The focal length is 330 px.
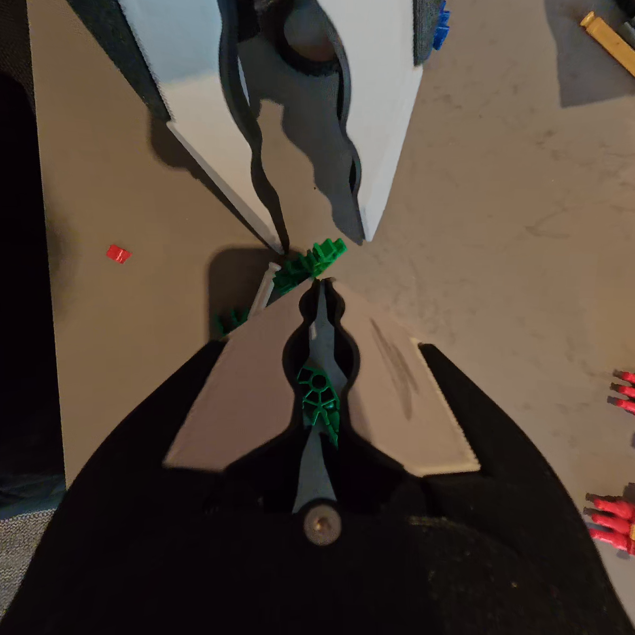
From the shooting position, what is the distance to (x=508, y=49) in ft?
0.544

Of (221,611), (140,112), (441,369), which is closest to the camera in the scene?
(221,611)

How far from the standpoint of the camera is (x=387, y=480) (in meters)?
0.068

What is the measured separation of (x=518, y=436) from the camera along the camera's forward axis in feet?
0.226

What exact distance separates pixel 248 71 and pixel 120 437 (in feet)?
0.580

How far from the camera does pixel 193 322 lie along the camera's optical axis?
15.4cm

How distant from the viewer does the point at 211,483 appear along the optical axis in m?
0.062

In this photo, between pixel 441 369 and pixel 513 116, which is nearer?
pixel 441 369

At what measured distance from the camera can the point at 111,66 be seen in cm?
16.4

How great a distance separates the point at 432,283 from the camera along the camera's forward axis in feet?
0.511

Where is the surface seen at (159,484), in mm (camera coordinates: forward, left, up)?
(61, 29, -31)

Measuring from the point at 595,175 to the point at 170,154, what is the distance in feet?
0.695

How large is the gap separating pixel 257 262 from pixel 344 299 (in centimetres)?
5.8

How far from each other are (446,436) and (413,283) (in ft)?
0.321

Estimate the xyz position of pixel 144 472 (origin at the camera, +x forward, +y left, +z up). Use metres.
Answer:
(0.063, 0.033, -0.030)

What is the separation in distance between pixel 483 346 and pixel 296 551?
0.135 meters

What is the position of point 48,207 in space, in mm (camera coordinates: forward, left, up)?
(158, 127, 52)

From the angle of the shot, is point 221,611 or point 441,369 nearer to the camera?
point 221,611

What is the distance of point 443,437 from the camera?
2.71 inches

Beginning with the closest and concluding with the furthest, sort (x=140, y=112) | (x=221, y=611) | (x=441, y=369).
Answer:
(x=221, y=611) < (x=441, y=369) < (x=140, y=112)

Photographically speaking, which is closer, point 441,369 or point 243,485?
point 243,485

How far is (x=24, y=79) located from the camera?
0.749ft

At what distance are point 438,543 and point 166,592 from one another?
39 mm
